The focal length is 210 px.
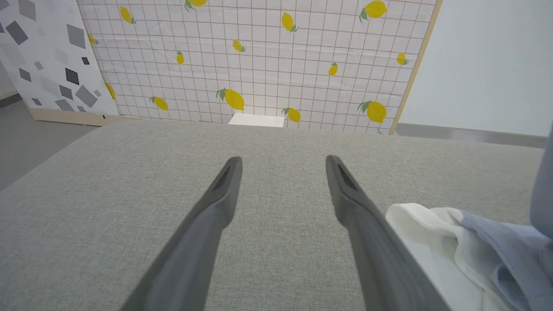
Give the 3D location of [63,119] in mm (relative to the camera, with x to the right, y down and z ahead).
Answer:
(-1104, -146, 1052)

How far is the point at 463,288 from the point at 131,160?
1.296 feet

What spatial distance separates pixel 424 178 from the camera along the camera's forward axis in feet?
0.916

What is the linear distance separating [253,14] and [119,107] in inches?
29.94

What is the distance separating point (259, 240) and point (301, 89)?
731mm

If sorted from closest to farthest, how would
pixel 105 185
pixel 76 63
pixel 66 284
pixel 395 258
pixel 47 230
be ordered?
1. pixel 395 258
2. pixel 66 284
3. pixel 47 230
4. pixel 105 185
5. pixel 76 63

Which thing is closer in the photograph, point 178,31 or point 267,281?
point 267,281

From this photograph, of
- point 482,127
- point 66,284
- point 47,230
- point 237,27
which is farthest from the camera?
point 482,127

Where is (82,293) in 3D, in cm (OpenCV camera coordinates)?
(-15.1, 11.5, 15.4)

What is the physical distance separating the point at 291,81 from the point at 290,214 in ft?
2.270

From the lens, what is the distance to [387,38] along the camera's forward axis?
71.0cm

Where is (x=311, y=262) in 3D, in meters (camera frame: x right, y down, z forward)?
(0.031, 0.100, 0.180)

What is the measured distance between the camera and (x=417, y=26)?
0.682 meters

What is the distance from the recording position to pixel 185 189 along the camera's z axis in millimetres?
247

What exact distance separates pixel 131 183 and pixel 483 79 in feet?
4.401

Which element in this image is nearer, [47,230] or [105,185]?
[47,230]

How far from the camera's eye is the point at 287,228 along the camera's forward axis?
20.7 cm

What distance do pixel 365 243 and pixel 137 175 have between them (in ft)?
0.950

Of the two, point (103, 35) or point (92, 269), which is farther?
point (103, 35)

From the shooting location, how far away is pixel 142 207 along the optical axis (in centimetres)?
22.4

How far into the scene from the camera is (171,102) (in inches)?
36.72

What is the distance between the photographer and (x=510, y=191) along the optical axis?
26.5 centimetres

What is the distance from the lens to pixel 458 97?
97.0 centimetres
